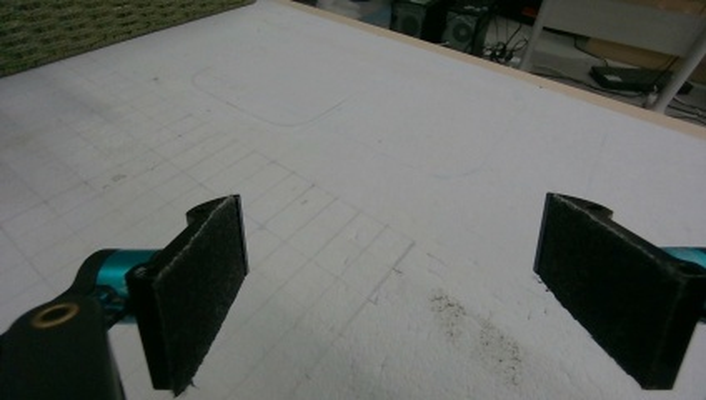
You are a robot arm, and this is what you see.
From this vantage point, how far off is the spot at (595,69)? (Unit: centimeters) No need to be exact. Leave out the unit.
189
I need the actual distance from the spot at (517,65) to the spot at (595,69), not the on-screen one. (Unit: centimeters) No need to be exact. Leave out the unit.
44
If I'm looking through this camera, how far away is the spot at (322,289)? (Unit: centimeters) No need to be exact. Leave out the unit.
19
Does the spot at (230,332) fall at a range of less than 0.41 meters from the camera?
Yes
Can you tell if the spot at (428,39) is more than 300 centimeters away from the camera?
No
